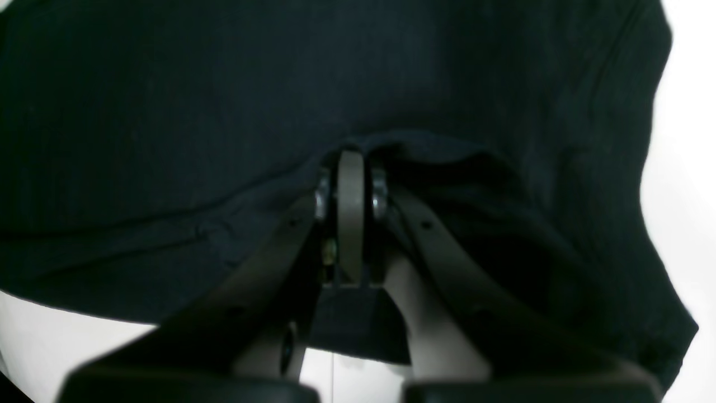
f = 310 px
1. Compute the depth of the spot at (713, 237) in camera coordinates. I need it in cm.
Somewhere near 14.1cm.
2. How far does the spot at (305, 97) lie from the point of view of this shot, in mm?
Around 201mm.
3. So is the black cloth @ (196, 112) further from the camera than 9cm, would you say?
Yes.
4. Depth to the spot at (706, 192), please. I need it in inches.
Depth: 5.6in.
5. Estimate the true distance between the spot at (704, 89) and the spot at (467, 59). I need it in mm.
The distance is about 109mm.
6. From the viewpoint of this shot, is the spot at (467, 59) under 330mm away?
Yes.
